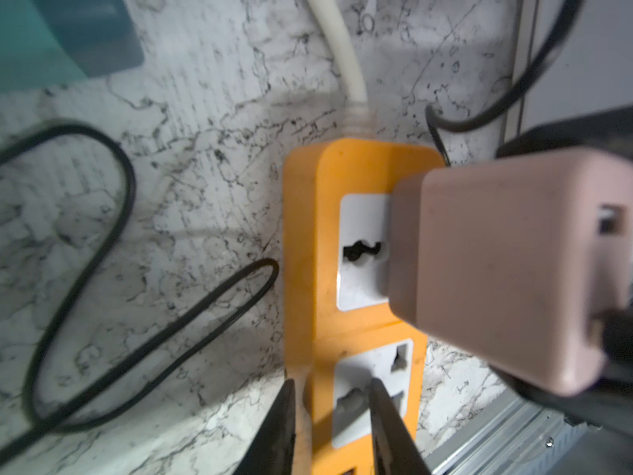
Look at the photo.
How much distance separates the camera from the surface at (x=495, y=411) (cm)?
18.4 cm from the camera.
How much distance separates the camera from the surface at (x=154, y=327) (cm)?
8.4 cm from the camera.
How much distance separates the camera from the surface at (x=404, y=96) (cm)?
10.4 cm from the camera.
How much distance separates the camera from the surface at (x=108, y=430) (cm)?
8.4 cm from the camera.
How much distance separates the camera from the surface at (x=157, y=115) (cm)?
7.4 cm from the camera.
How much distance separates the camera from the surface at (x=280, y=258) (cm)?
9.6 cm from the camera.
